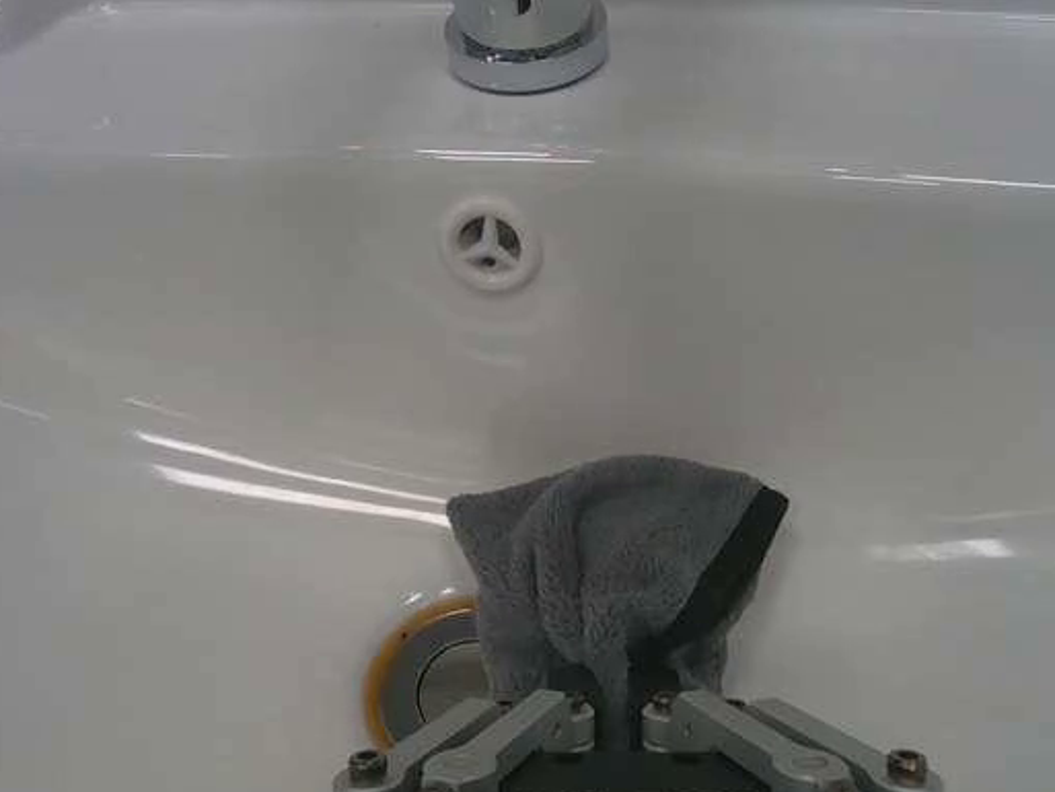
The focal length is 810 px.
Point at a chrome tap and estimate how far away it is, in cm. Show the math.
Pixel: (527, 38)
Edge pixels: (449, 47), (607, 47)
Apparent size = 607 - 449 = 158 px
Real size: about 4.6 cm
Depth = focal length * real size / apparent size = 810 * 4.6 / 158 = 23.6 cm
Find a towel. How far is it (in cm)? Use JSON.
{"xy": [615, 574], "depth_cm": 18.7}
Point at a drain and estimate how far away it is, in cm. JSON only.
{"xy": [416, 671], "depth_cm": 25.6}
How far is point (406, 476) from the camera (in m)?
0.278
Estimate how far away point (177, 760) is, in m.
0.243
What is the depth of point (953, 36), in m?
0.239
